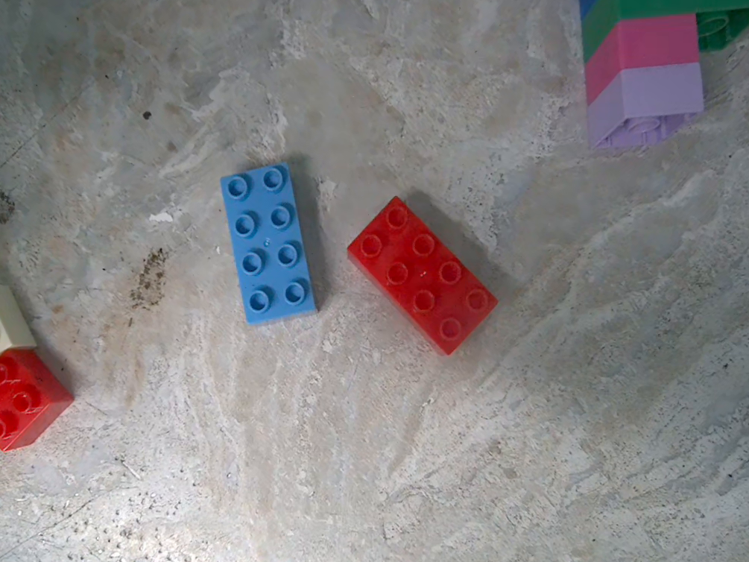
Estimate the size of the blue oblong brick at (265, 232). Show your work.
Real size ≈ 6.4 cm
Edge pixels: (253, 169), (283, 319)
Size in the image = √((283 - 253)² + (319 - 169)²) = 153 px
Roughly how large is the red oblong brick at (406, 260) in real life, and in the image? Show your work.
Real size ≈ 6.3 cm
Edge pixels: (369, 222), (474, 330)
Size in the image = √((474 - 369)² + (330 - 222)²) = 151 px
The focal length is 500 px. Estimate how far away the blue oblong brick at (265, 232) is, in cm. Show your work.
Distance = focal length × real size / size in the image = 500 × 6.4 / 153 = 20.9 cm
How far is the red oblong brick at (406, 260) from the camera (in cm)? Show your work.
Distance = focal length × real size / size in the image = 500 × 6.3 / 151 = 20.9 cm
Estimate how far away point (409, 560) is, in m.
0.235
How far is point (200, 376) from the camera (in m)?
0.242
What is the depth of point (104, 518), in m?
0.244
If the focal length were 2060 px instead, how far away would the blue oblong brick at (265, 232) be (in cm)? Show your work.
Distance = focal length × real size / size in the image = 2060 × 6.4 / 153 = 86.2 cm
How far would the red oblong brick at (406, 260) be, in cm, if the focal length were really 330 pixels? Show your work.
Distance = focal length × real size / size in the image = 330 × 6.3 / 151 = 13.8 cm
